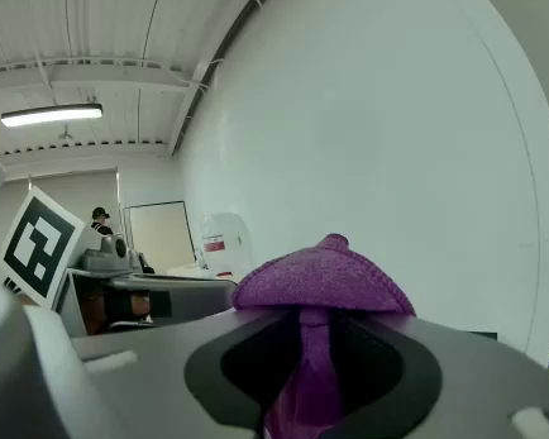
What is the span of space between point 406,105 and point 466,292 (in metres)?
0.638

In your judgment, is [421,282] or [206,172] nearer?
[421,282]

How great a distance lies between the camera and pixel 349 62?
22.82 inches

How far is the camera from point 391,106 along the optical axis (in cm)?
49.1

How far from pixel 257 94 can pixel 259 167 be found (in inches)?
19.69

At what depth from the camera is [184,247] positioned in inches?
152.51

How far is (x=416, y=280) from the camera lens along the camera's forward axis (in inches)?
20.26

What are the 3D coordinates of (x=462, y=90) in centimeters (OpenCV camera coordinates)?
(50.6, -37.3, 30.1)

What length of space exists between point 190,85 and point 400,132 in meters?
2.421

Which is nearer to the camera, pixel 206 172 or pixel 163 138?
pixel 206 172

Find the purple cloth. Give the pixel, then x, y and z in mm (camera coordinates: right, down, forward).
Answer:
[323, 280], at (23, 30, 89)

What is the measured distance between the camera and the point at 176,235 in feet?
12.648

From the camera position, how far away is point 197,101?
2508 mm

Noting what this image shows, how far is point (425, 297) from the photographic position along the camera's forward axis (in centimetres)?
49.2

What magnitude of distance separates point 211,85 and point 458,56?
2.353 m

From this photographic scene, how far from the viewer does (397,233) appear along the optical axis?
55.1cm

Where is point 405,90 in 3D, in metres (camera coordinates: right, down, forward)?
(0.398, -0.423, 0.440)

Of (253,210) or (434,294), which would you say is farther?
(253,210)
